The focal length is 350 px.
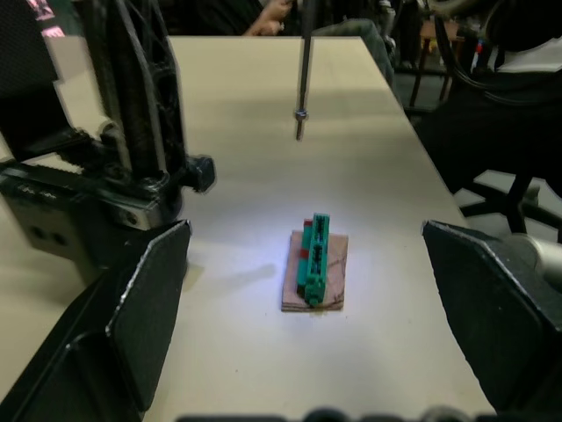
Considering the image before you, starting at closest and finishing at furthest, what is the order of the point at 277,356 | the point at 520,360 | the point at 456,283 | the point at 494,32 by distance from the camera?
the point at 520,360
the point at 456,283
the point at 277,356
the point at 494,32

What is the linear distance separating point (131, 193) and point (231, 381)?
0.081 meters

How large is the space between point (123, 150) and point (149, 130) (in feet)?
0.038

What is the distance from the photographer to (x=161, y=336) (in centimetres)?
7.9

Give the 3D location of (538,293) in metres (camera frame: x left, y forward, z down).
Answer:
(-0.048, 0.063, 0.016)

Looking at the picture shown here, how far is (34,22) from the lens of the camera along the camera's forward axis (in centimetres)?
11.8

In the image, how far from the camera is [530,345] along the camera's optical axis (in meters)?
0.060

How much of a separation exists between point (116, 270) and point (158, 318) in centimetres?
1.5

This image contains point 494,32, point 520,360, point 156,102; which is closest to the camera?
point 520,360

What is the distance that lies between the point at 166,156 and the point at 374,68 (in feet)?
1.450

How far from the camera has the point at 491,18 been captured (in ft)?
0.797

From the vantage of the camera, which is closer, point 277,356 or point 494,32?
point 277,356

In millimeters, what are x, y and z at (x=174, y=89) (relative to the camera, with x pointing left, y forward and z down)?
(36, 117, -39)

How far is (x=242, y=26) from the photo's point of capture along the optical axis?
1.005 m

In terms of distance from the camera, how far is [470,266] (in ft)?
0.258

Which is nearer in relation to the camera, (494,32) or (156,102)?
(156,102)

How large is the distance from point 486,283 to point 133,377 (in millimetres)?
73

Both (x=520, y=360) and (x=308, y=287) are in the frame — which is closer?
(x=520, y=360)

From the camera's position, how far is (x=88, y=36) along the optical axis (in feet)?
0.308

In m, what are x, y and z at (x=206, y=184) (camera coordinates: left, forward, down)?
(0.030, 0.141, -0.009)

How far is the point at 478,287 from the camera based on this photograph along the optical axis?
75 mm

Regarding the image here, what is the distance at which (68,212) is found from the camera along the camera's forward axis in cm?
11.3

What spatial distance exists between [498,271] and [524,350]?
0.050 feet
